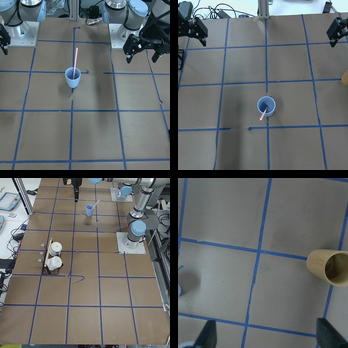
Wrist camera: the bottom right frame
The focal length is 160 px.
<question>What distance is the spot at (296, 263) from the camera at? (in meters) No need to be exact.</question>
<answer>About 0.50 m from the camera.</answer>
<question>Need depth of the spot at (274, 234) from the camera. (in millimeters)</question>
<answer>I'd say 491 mm.</answer>
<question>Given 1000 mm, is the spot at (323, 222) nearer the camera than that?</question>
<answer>yes</answer>
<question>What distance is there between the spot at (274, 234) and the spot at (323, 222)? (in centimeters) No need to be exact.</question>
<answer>15 cm</answer>
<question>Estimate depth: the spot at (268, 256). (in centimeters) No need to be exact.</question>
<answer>About 50 cm.</answer>
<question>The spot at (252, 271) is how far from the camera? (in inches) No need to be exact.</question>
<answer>It's 20 in away.</answer>
